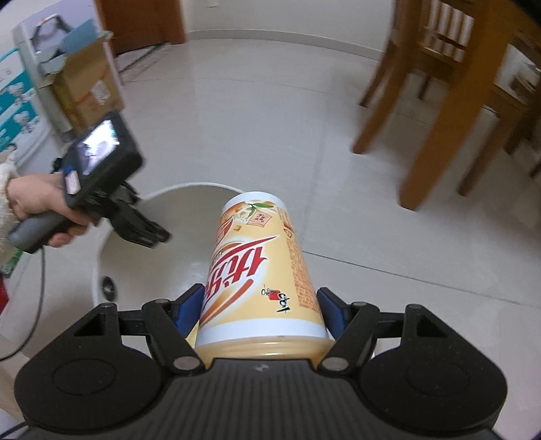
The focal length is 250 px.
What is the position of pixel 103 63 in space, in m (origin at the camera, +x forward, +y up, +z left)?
(0.720, 0.725, 0.696)

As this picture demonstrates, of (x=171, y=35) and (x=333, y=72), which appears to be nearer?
(x=333, y=72)

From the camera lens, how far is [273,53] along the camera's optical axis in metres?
1.239

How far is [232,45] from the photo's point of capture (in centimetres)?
135.8

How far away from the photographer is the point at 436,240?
1.939ft

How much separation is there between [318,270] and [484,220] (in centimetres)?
65.6

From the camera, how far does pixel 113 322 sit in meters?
0.070

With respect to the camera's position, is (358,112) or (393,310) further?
(358,112)

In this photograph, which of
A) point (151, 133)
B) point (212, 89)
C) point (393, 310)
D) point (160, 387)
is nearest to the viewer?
point (160, 387)

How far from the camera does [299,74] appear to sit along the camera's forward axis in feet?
3.504

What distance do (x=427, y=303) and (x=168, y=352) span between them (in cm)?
61.8

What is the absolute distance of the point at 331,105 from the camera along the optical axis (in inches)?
35.99

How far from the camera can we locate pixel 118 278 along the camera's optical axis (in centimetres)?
30.5

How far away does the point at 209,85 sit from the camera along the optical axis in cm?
99.9

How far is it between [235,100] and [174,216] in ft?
2.526

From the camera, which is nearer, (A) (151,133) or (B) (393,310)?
(B) (393,310)

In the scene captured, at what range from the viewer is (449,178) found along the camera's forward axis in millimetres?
723

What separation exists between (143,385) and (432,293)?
649 millimetres

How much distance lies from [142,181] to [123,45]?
1.822 meters

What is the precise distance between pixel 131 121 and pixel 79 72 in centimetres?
33.7

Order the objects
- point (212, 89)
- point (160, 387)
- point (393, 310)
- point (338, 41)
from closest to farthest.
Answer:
point (160, 387), point (393, 310), point (212, 89), point (338, 41)

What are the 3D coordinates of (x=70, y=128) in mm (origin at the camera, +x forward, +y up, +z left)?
(799, 466, 876)

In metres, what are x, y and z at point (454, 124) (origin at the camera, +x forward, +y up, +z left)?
(0.396, 0.235, -0.405)
